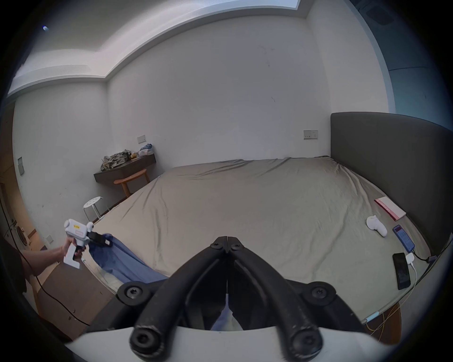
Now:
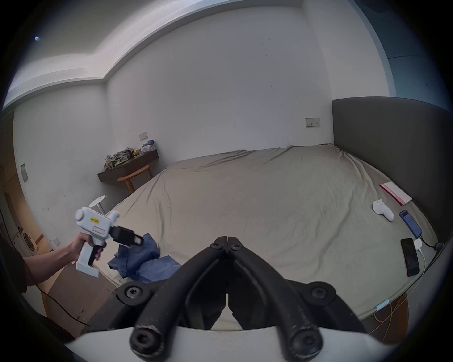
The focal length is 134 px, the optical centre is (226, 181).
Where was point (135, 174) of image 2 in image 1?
[131, 177]
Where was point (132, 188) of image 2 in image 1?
[128, 192]
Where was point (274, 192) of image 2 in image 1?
[270, 205]
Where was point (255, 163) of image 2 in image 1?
[252, 174]
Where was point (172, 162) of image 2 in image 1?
[169, 168]
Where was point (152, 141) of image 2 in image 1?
[150, 145]
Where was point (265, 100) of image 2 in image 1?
[265, 110]
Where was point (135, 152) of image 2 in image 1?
[132, 155]
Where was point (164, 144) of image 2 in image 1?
[162, 149]
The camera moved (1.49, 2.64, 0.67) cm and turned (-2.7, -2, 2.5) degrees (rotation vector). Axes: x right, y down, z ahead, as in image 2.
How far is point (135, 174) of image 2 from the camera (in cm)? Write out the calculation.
Match in image 1: (131, 177)
Lens distortion: too large to triangulate
Depth by eye ≈ 123.3 cm
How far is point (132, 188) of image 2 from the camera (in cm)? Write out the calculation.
Match in image 1: (128, 192)
Lens distortion: too large to triangulate
Depth by eye ≈ 127.7 cm
